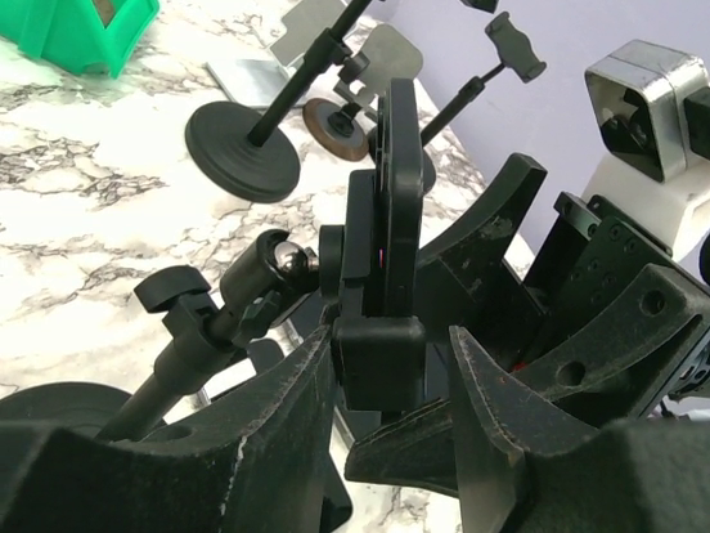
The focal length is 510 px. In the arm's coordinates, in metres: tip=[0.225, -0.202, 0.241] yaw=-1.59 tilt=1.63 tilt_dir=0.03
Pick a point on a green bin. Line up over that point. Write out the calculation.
Green bin: pixel (49, 16)
Where the gripper would land: (133, 531)
Gap right in the image ~ -0.190 m
Gap up in the image ~ 0.290 m
Image right, in the arm's axes = (cos(yaw), sin(yaw)) = (cos(-1.59), sin(-1.59)) = (-0.019, -1.000)
Image up, in the arm's axes = (-sin(yaw), cos(yaw)) = (1.000, -0.019)
Move = gap right * image right + gap up * image up = -0.190 * (-0.019, -1.000) + 0.290 * (1.000, -0.019) = (0.294, 0.184) m
New position = tip + move = (0.225, -0.202) + (0.294, 0.184) = (0.519, -0.018) m
Distance to move = sqrt(0.294**2 + 0.184**2) = 0.347 m
Lined up already (within 0.02 m)? 0.347 >= 0.02, so no
